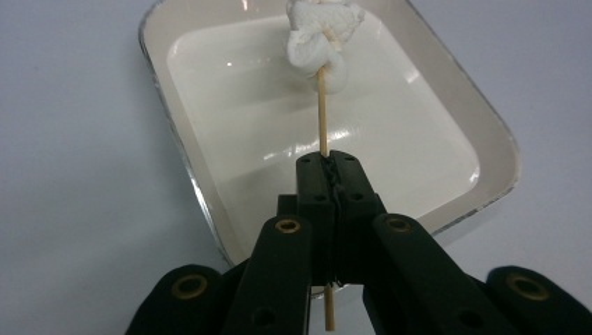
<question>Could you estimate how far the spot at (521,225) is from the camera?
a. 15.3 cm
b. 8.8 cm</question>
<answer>a</answer>
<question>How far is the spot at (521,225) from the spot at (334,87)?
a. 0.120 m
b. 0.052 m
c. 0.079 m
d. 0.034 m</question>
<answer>a</answer>
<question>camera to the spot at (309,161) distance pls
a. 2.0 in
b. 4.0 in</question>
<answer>b</answer>
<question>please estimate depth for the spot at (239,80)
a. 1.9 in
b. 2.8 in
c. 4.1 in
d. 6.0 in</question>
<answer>d</answer>
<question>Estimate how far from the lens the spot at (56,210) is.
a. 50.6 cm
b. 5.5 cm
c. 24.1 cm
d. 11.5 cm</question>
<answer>d</answer>
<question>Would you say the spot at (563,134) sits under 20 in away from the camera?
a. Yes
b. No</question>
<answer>a</answer>
